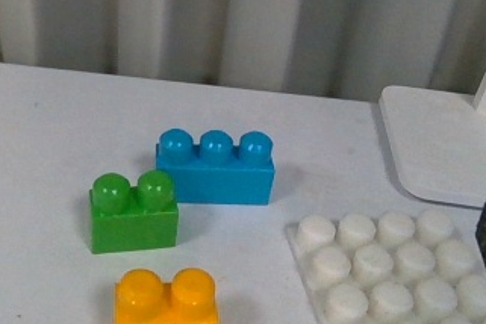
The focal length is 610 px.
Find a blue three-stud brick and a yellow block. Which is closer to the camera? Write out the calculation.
Blue three-stud brick: pixel (215, 167), depth ≈ 48.8 cm
Yellow block: pixel (167, 317), depth ≈ 36.7 cm
Comparison: 36.7 < 48.8
Answer: yellow block
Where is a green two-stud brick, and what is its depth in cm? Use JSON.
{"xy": [133, 212], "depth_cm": 44.0}
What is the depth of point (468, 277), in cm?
42.7
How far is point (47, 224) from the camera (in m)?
0.479
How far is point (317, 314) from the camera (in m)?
0.420
